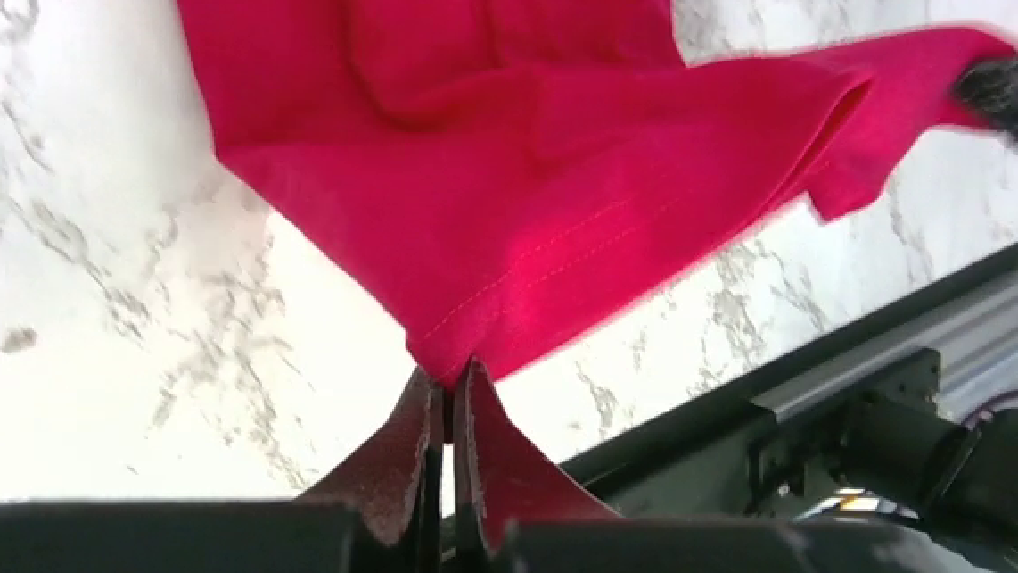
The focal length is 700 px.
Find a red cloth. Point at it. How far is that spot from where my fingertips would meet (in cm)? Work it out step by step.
Where the fingertips would meet: pixel (449, 379), depth ~ 14.9 cm
Red cloth: pixel (441, 74), depth ~ 27.2 cm
Forward = object depth - fingertip depth = 27.2 - 14.9 = 12.3 cm
Right of the fingertips ~ -0.5 cm
Down from the fingertips ~ -10.3 cm
Total distance = sqrt(forward**2 + right**2 + down**2) = sqrt(12.3**2 + (-0.5)**2 + (-10.3)**2) = 16.1 cm
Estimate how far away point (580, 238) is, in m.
0.167
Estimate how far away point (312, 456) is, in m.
0.293
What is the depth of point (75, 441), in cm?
24.7
